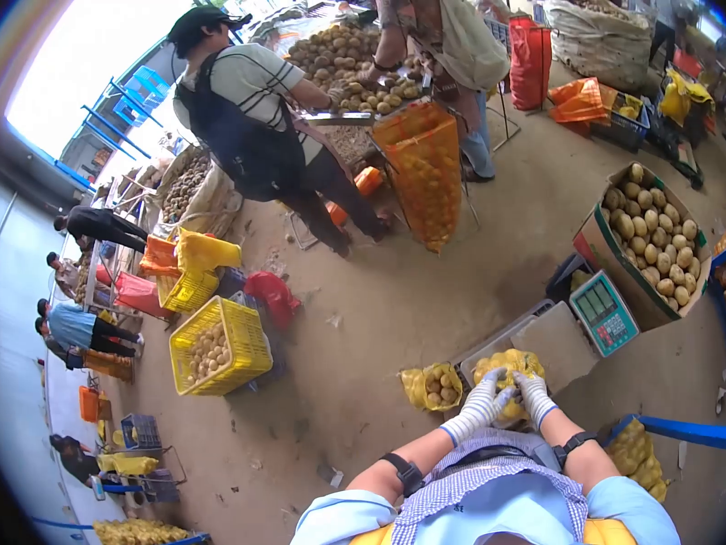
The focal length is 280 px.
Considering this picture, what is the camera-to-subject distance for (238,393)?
5.051ft

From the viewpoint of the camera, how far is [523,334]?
2.226ft

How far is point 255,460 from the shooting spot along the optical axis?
4.441ft

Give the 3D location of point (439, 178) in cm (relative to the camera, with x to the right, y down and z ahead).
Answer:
(30.2, -37.6, 104.1)

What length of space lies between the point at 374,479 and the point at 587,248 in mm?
827

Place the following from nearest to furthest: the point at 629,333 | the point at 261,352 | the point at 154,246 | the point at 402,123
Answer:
the point at 629,333, the point at 402,123, the point at 261,352, the point at 154,246

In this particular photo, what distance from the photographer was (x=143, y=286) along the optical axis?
1.866 m

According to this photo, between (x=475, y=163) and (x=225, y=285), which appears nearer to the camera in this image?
(x=475, y=163)

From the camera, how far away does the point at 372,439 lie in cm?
121.0

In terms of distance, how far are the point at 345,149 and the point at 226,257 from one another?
1083mm

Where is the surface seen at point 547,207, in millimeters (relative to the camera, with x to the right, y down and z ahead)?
(999, -368, 1252)

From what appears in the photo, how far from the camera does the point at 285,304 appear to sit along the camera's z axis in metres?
1.570

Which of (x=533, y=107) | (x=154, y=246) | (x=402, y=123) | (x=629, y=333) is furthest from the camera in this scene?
(x=154, y=246)

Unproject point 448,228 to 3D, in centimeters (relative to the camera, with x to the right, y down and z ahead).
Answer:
(41.0, -21.6, 129.2)

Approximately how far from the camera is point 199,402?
1704 millimetres

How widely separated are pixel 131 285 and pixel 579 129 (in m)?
3.568

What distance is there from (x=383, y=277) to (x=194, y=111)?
1169 millimetres

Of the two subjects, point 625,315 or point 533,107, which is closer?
point 625,315

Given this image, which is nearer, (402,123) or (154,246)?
(402,123)

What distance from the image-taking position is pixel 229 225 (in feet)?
6.901

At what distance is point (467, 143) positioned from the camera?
45.88 inches

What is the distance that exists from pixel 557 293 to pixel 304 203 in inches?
48.03

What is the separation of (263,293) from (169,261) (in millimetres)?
815
